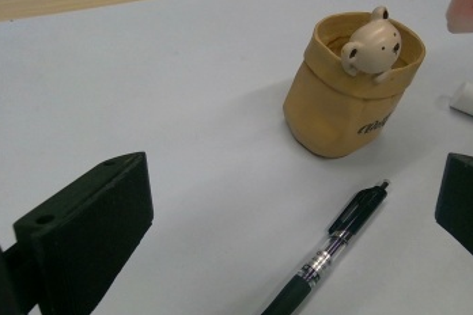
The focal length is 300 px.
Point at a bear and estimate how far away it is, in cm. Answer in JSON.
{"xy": [373, 45], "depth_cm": 14.6}
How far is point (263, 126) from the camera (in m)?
0.24
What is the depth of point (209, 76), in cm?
26.6
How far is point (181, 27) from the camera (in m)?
0.31
